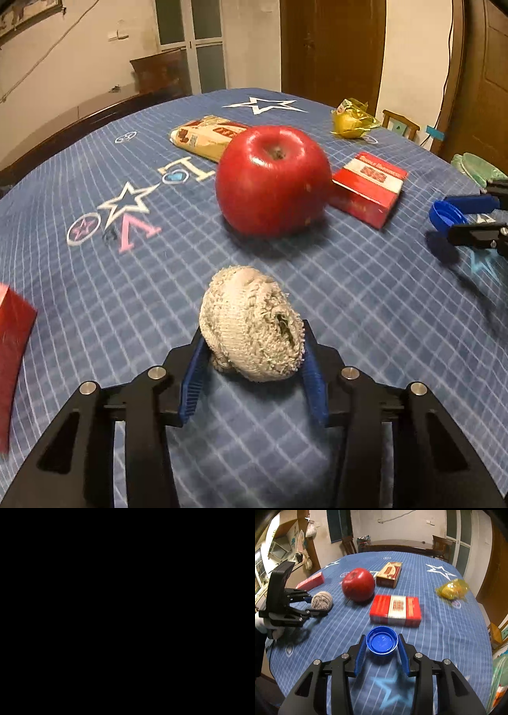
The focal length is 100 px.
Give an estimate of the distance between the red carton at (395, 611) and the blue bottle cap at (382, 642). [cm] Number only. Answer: 6.5
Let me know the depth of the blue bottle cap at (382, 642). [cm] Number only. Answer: 11.9
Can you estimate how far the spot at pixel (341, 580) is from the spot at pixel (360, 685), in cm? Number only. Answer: 31.5
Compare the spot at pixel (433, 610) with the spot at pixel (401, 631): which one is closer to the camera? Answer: spot at pixel (401, 631)
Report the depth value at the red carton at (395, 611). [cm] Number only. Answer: 16.4
